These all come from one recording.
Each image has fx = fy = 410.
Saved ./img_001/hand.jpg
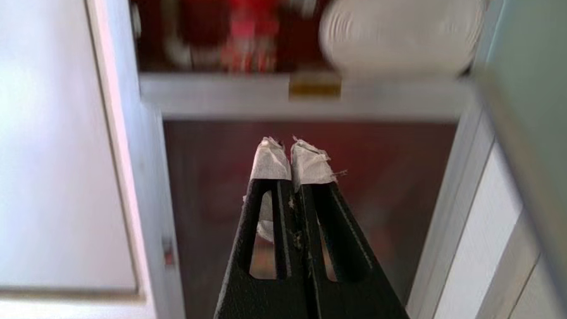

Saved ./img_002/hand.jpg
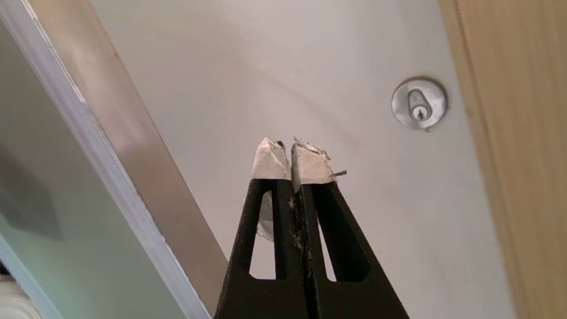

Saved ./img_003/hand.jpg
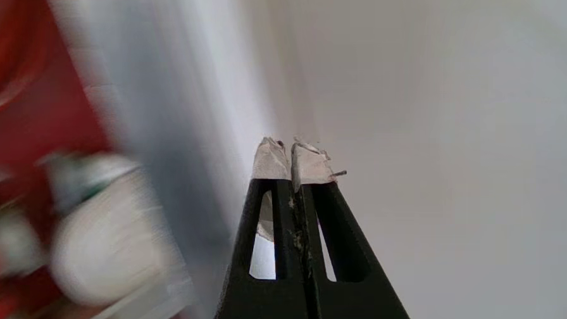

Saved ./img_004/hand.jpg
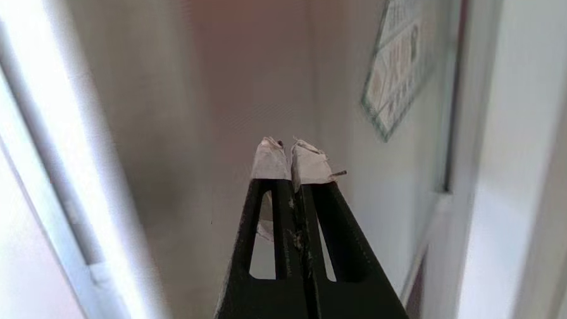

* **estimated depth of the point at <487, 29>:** 23.1 in
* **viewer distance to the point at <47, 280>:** 35.7 in
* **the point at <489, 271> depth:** 27.6 in
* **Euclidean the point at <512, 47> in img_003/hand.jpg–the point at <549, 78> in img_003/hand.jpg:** 1.5 in
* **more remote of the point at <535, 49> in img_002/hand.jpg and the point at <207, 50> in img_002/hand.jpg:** the point at <207, 50> in img_002/hand.jpg
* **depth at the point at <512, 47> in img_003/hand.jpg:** 14.1 in
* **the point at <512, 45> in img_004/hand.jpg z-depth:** 22.0 in
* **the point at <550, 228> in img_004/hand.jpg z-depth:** 23.0 in
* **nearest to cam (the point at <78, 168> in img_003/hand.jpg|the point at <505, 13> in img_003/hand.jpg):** the point at <505, 13> in img_003/hand.jpg
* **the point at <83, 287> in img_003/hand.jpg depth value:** 25.0 in
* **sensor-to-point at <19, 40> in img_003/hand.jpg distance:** 22.6 in
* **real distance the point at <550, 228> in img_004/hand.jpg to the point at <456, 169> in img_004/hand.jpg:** 6.3 in
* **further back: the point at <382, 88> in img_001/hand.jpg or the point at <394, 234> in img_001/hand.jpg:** the point at <394, 234> in img_001/hand.jpg
